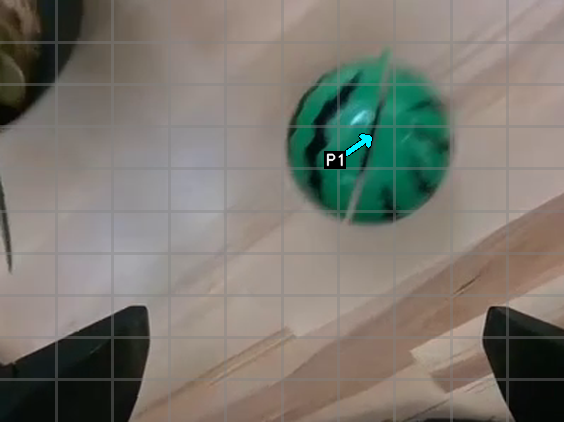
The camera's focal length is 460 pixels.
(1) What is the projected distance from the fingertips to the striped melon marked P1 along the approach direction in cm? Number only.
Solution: 6
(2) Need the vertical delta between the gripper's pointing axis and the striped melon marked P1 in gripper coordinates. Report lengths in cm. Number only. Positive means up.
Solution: 4
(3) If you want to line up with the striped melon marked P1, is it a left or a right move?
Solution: right
